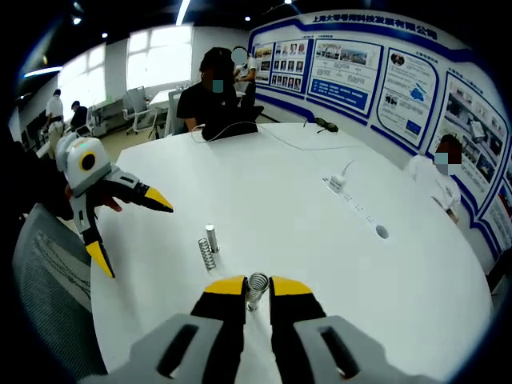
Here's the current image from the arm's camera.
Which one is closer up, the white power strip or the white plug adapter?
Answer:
The white power strip
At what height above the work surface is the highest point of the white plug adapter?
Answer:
3.9cm
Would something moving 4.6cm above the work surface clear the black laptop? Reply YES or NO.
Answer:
NO
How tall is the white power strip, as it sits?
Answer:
2.5cm
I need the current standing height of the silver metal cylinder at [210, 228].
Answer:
5.8cm
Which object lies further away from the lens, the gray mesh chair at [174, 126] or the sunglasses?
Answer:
The gray mesh chair
